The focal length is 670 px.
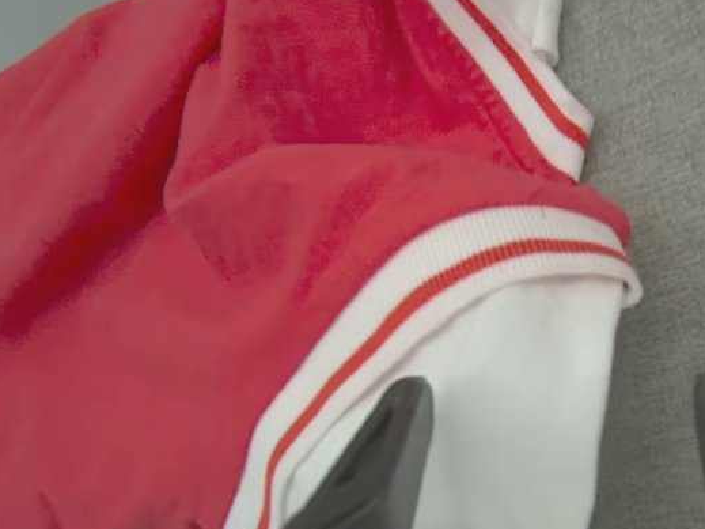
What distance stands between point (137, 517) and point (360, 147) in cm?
15.2

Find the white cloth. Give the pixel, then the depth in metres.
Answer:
(510, 450), 0.102 metres

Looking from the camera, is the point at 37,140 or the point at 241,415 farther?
the point at 37,140

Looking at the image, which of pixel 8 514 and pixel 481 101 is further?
pixel 8 514

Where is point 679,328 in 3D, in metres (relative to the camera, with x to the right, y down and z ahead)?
(0.068, 0.013, 0.129)

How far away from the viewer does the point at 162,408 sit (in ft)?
0.75

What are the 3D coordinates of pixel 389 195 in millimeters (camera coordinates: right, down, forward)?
(7, -13, 135)

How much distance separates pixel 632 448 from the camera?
130 millimetres

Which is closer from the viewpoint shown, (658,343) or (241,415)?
(658,343)

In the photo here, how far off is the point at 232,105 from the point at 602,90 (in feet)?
0.32

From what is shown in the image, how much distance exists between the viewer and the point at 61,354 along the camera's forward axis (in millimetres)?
294

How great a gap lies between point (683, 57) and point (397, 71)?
7.6cm

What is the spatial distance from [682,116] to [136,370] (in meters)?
0.19

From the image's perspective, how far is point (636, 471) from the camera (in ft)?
0.42

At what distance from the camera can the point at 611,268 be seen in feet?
0.35

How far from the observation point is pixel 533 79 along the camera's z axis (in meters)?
0.16

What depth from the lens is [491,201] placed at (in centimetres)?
12.1

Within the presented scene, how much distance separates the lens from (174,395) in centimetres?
22.5
